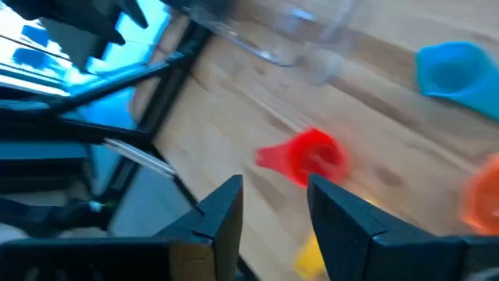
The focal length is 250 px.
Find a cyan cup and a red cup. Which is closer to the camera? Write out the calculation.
Cyan cup: pixel (456, 69), depth: about 28.7 cm
Red cup: pixel (313, 154), depth: about 36.5 cm
Comparison: 28.7 < 36.5
Closer: cyan cup
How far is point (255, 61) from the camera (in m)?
0.476
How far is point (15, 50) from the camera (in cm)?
257.0
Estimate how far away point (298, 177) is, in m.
0.347
